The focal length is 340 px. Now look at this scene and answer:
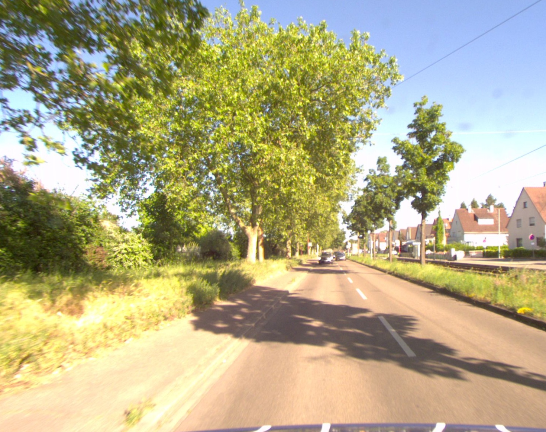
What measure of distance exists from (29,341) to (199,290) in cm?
496

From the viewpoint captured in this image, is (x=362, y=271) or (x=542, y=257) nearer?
(x=362, y=271)

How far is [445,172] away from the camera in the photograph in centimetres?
1654

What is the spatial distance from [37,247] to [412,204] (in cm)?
1881

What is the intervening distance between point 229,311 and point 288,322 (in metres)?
2.08

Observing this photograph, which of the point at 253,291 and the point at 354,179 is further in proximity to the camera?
the point at 354,179

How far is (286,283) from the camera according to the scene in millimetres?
17011

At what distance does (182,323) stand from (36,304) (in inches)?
102

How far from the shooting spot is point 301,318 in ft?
27.7

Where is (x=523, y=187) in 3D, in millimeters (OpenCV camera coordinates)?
(39189, -4635, 47825)

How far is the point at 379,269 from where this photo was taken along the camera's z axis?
2393 cm

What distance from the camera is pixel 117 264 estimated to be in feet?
61.0

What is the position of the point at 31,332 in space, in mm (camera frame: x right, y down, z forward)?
(-3140, 1575, 4950)

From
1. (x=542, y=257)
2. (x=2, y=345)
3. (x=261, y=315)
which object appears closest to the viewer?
(x=2, y=345)

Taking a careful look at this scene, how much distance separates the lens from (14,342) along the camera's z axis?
4.52 m

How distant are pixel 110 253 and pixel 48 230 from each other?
401 cm

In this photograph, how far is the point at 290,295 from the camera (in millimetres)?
13426

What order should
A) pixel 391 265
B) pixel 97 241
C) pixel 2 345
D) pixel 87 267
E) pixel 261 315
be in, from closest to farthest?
pixel 2 345
pixel 261 315
pixel 87 267
pixel 97 241
pixel 391 265

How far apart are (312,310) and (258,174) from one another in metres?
6.36

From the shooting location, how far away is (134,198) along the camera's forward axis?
67.7 ft

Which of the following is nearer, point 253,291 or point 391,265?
point 253,291

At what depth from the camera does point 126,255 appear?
61.9 ft

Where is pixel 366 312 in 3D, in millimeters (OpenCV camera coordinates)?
(2482, 2507, 8361)
